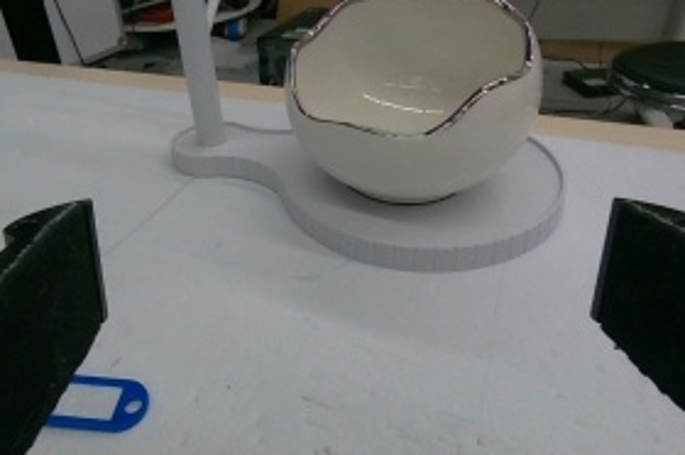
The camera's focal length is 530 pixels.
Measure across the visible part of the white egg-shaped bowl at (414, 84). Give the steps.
Real size ≈ 12.4 cm
Edge pixels: (296, 134), (536, 44)
Size in pixels = √((536 − 296)² + (134 − 44)²) = 256 px
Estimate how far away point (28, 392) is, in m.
0.07
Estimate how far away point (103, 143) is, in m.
0.42
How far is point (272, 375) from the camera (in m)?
0.22
